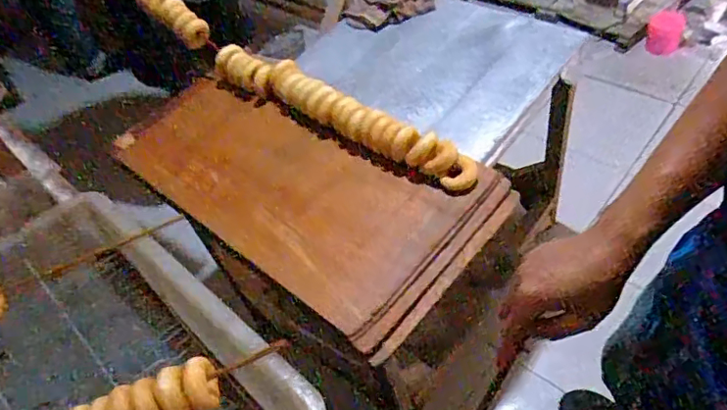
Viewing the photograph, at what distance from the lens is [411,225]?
91.7 centimetres

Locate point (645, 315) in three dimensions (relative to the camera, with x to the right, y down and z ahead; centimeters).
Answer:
(32.7, 12.8, 64.6)

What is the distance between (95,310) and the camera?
2.873 ft

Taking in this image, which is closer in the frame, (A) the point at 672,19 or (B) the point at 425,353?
(B) the point at 425,353

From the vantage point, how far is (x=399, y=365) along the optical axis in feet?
2.680

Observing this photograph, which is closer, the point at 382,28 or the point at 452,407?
the point at 452,407

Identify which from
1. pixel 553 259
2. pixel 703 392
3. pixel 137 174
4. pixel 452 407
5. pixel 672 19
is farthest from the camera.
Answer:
pixel 672 19

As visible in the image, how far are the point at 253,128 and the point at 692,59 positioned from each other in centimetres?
171.8

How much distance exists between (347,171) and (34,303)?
540 millimetres

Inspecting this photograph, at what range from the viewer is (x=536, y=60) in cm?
111.9

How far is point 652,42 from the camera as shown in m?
2.114

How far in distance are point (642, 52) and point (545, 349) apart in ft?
5.219

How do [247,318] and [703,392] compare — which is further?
[247,318]

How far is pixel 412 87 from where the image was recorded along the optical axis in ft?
3.715

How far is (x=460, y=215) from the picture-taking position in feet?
2.998

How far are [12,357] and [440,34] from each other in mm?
1022

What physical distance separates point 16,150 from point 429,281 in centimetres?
76.6

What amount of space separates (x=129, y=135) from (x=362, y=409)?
0.711m

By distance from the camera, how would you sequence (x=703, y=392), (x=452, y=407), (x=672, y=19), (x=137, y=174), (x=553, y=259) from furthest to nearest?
(x=672, y=19), (x=137, y=174), (x=553, y=259), (x=452, y=407), (x=703, y=392)

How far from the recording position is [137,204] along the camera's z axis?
3.245 ft

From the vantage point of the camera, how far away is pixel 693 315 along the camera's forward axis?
0.613 m

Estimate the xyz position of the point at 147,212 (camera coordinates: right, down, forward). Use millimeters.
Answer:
(-369, 13, 949)

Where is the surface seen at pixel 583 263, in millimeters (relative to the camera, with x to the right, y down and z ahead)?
(348, 92, 880)
